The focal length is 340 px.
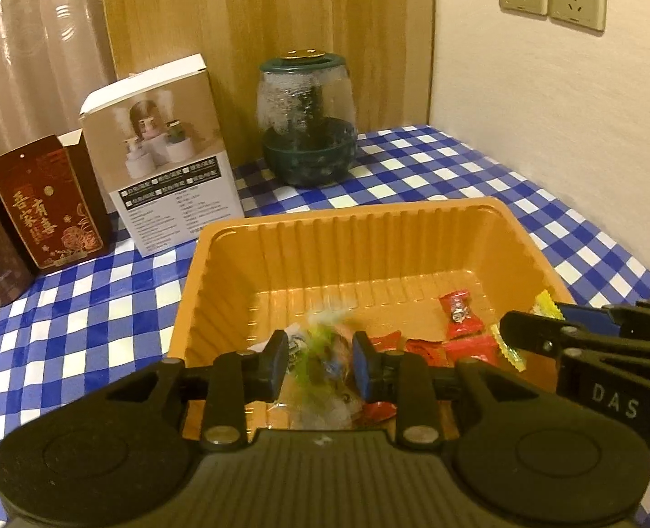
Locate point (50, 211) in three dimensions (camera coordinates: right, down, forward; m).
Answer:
(-0.316, -0.058, 0.290)

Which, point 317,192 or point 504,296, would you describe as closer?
point 504,296

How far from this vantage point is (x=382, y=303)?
0.956ft

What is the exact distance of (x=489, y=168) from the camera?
1.513ft

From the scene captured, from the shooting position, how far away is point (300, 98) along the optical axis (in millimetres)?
343

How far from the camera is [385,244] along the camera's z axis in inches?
11.58

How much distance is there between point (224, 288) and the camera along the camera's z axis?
26.4 cm

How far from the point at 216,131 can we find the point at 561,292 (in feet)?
1.10

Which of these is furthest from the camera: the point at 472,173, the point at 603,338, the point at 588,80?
the point at 472,173

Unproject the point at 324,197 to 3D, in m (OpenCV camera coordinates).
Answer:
(0.000, -0.083, 0.416)

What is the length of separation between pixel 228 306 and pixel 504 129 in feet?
1.55

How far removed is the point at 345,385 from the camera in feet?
0.70

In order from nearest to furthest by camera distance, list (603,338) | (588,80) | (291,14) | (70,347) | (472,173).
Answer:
(603,338)
(70,347)
(588,80)
(291,14)
(472,173)

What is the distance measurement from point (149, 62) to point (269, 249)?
0.30 meters

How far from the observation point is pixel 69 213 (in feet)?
1.00

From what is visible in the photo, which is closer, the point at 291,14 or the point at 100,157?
the point at 100,157

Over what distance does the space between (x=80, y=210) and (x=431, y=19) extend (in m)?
0.61

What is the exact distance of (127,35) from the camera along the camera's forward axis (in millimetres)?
294

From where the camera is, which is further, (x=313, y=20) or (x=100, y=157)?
(x=313, y=20)

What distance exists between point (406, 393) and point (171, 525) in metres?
0.06

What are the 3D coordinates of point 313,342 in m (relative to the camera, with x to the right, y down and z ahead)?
(-0.008, 0.057, 0.241)

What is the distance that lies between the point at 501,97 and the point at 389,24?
0.21 metres

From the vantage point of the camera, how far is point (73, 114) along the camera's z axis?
91.8cm
